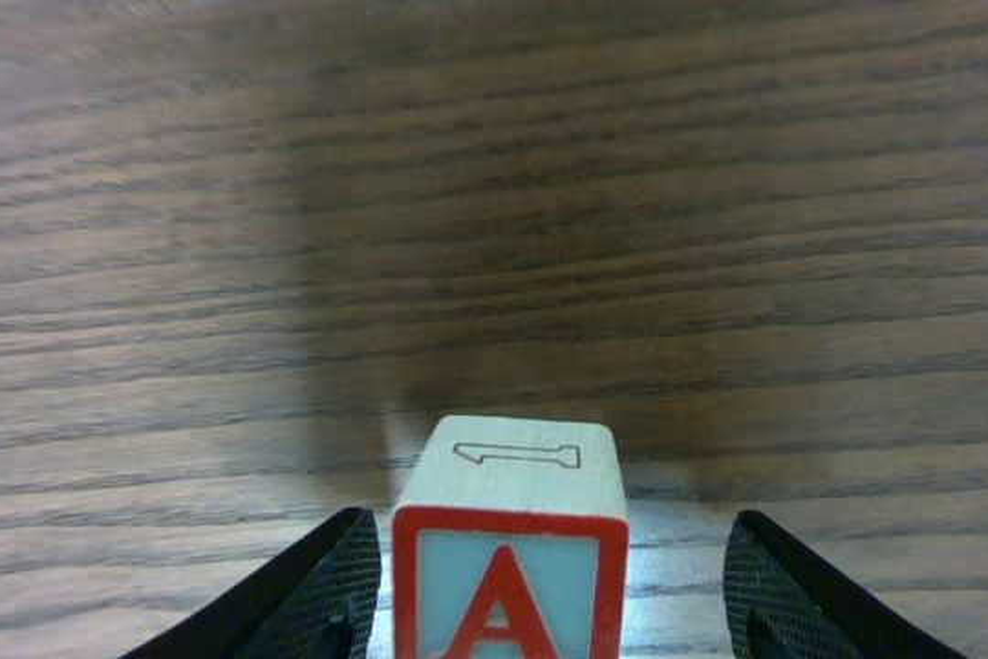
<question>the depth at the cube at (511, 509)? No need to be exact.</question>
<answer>0.07 m</answer>
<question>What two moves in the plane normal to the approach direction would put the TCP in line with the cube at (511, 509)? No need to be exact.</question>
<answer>0.00 m to the left / 0.02 m up</answer>
